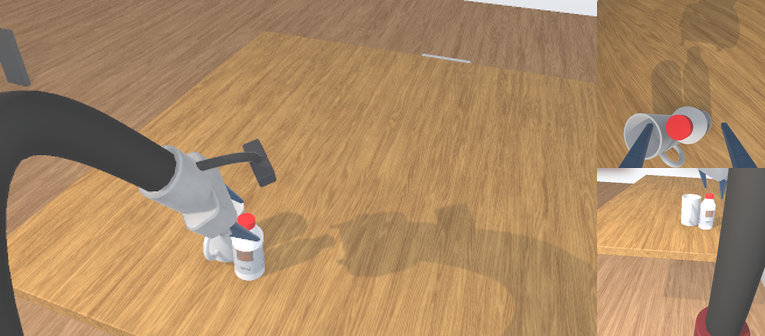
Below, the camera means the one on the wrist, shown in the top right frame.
Seen from the gripper's frame, the fingertips reach the bottle by moving 0.1 centimeters left, 0.5 centimeters down and 0.6 centimeters forward.
Compared with the fingertips, the mug sits off to the side by 3.0 centimeters left.
The forward distance from the fingertips along the gripper's pointing direction to the mug is 2.5 centimeters.
